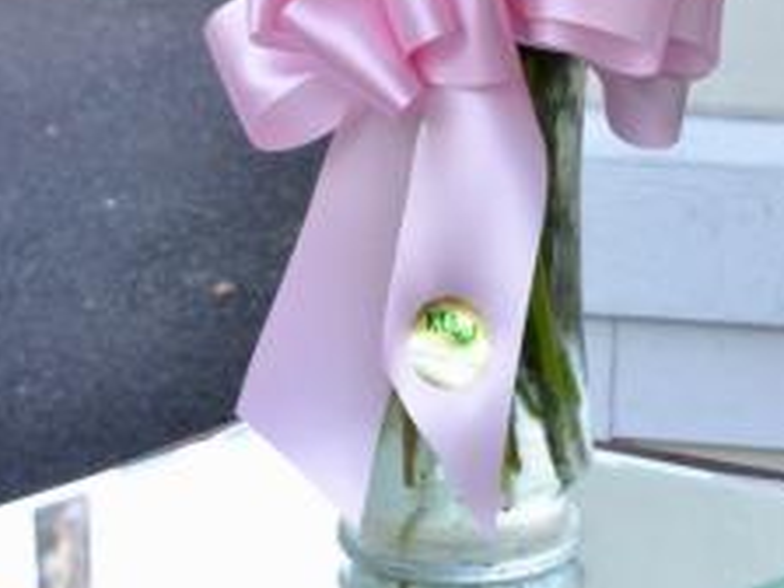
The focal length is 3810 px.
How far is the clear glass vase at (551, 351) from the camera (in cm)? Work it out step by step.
Opposite edges: (582, 68), (396, 580)
Actual size ≈ 29.8 cm
Size in pixels = √((582 - 396)² + (580 - 68)²) = 545 px
Distance = focal length · actual size / size in pixels = 3810 · 29.8 / 545 = 208.3 cm
